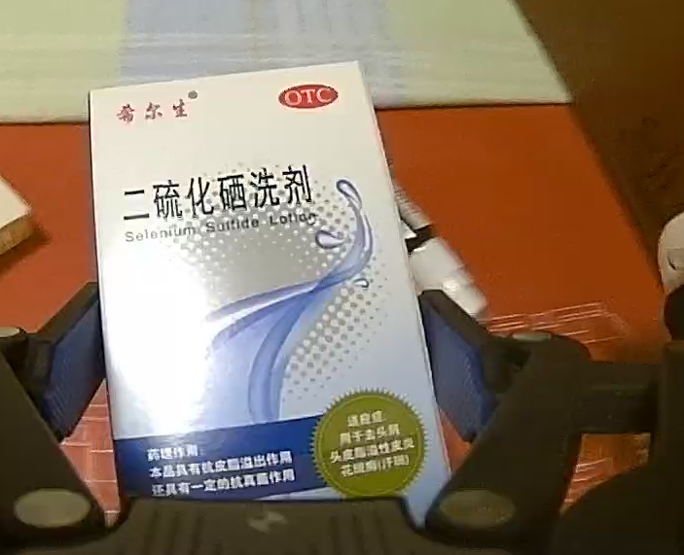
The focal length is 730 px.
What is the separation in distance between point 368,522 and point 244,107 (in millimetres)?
101

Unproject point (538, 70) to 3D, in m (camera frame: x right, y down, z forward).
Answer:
(0.113, -0.113, 0.390)

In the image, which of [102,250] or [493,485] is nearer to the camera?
[493,485]

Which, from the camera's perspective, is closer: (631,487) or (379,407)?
(631,487)

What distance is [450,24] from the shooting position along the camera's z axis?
394 millimetres

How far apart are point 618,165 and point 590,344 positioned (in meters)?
0.099

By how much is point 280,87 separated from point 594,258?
0.241 m

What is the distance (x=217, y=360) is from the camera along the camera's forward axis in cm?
13.0

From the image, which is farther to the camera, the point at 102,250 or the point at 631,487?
the point at 102,250

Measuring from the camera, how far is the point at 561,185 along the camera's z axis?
0.360m

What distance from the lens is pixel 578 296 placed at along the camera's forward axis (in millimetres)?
331

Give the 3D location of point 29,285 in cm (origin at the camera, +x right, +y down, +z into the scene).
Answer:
(-12.9, 0.7, 28.5)

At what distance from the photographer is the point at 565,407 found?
87 mm

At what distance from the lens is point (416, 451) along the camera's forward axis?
130 mm

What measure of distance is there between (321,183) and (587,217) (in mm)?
248

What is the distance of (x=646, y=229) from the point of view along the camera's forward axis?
345 millimetres

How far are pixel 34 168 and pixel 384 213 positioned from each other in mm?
228

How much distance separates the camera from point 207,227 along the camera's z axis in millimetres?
136

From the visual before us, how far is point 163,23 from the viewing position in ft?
1.173

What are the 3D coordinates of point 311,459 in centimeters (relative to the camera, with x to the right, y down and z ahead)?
(-0.5, 3.3, 12.7)

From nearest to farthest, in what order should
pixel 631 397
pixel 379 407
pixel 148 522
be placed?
pixel 148 522 < pixel 631 397 < pixel 379 407

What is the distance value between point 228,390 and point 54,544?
68mm

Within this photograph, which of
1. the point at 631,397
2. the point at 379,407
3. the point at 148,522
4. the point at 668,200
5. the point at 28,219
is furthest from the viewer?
the point at 668,200
